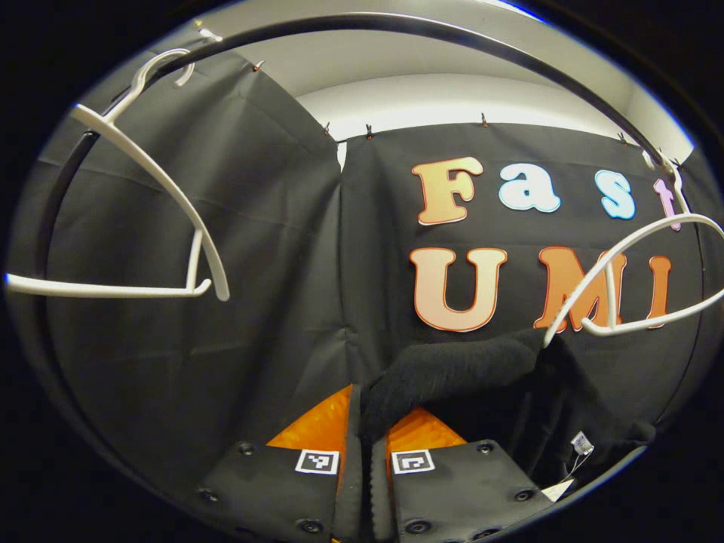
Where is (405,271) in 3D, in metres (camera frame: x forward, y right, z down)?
(0.818, 0.149, 0.002)

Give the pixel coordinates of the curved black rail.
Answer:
[414, 31]

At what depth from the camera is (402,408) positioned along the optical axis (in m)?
0.094

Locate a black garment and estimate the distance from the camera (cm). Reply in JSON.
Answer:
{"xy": [458, 369], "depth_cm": 10.7}

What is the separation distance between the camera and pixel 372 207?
0.922 metres

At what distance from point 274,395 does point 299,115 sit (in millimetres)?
1190

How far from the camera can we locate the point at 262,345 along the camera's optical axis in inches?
23.58

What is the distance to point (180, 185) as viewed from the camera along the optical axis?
1.315 feet

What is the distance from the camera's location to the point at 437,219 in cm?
77.9

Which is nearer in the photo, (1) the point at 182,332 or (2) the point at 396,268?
(1) the point at 182,332

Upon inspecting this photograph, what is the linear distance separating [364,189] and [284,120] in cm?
47.5

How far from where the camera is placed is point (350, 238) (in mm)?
945

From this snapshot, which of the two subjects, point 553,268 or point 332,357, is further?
point 332,357

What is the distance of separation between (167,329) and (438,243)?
31.69 inches

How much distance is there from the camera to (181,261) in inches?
16.30

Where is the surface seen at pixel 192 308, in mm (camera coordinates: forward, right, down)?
(430, -373, 92)

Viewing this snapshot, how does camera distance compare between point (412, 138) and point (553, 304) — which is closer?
point (553, 304)

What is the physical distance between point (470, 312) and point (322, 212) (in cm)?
67.8

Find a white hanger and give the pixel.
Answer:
(640, 278)

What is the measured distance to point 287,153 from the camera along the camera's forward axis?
74.6 centimetres
